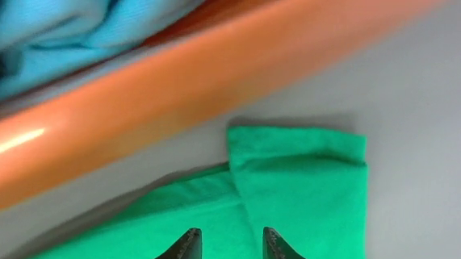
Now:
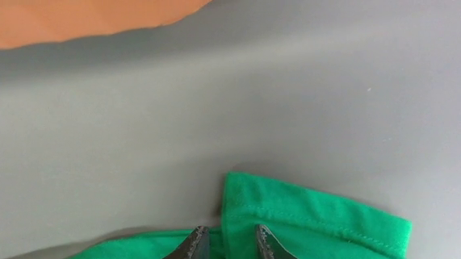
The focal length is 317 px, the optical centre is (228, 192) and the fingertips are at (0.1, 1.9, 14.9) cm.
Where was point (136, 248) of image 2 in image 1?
[175, 190]
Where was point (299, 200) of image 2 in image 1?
[283, 140]
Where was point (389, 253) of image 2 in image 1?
[352, 160]
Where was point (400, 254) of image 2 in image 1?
[360, 159]
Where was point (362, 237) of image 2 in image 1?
[331, 153]
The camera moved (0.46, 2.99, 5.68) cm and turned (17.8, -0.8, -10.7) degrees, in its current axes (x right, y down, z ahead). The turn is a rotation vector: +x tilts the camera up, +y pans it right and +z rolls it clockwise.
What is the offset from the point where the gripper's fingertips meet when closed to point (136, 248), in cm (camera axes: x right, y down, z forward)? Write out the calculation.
Same point in image 1: (175, 190)
Lens distortion: small
Corrected for the turn = (175, 190) rotated by (-17.8, 0.8, 10.7) degrees = (169, 281)
Shift in x = 169 - 136 = 33 px
Pixels from centre = 169 - 228 = -59 px
Depth = (focal length * move right - pixels from centre * move ahead) / shift = (317 * 0.46 - (-59) * 5.68) / 33 = (145.82 - (-335.12)) / 33 = 480.94 / 33 = 14.6 cm
Right of the camera = (x - centre x) * depth / focal length = (136 - 228) * 14.6 / 317 = -4.2 cm
Down from the camera = (y - centre y) * depth / focal length = (248 - 192) * 14.6 / 317 = 2.6 cm
From the fingertips = (right, down, depth) - fingertips = (-4.2, 2.6, 14.6) - (0.1, 1.9, 14.9) = (-4.3, 0.7, -0.3) cm
Between the fingers? maybe
